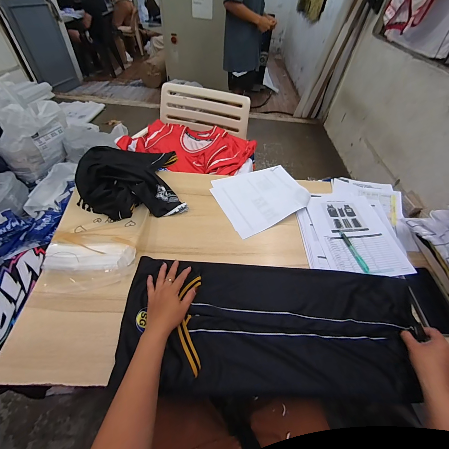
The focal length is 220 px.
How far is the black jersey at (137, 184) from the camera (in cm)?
65.8
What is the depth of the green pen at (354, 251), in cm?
60.5
